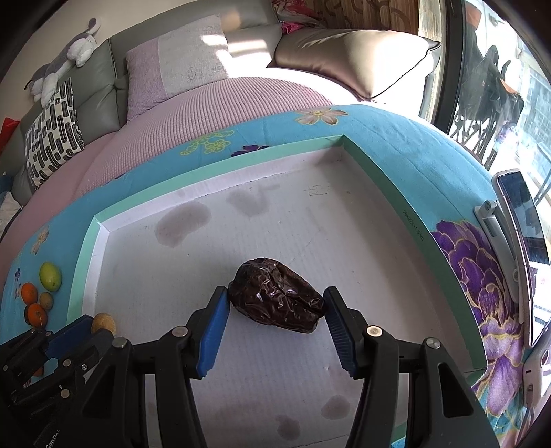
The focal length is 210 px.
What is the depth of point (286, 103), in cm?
34.4
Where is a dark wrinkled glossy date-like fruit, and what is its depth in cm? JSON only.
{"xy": [277, 300], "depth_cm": 10.6}
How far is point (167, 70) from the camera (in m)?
0.451
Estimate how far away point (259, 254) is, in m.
0.157
